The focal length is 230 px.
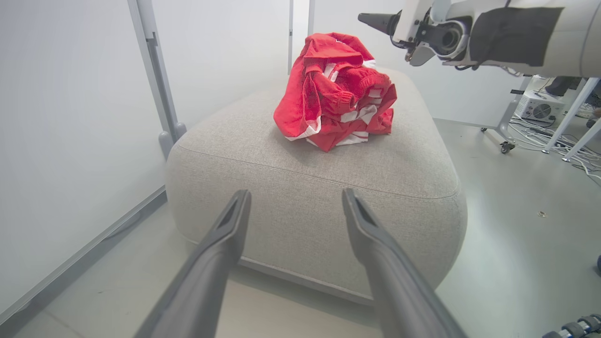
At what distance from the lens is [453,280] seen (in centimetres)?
59.0

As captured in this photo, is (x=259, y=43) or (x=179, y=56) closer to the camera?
(x=179, y=56)

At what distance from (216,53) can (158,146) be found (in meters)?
0.415

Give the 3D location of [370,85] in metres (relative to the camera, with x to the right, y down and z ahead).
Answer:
(0.102, -0.139, 0.336)

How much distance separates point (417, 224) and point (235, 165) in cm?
30.4

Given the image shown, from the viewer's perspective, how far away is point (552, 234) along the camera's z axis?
72.7 centimetres

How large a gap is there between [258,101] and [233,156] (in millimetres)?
233

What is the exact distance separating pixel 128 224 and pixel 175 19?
2.077 ft

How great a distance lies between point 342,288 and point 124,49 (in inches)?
29.18

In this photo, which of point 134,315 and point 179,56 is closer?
point 134,315

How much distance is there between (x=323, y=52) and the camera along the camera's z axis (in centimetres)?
35.2

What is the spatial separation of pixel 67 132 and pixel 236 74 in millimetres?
692

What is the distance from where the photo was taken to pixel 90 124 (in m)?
0.502

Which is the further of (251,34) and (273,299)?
(251,34)

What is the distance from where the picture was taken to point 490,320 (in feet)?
1.642

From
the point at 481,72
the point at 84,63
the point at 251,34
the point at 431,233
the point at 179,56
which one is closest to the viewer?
the point at 431,233

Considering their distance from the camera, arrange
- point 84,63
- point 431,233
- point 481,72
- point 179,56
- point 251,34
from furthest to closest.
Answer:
1. point 481,72
2. point 251,34
3. point 179,56
4. point 84,63
5. point 431,233

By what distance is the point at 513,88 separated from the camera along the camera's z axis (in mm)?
1215

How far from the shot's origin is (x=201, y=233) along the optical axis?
48.3cm

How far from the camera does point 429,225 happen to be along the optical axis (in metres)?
0.331

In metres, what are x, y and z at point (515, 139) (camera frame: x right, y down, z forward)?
(1.358, -0.254, 1.398)

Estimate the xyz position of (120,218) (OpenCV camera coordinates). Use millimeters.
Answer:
(-507, 111, 628)

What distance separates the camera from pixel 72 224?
0.503 meters
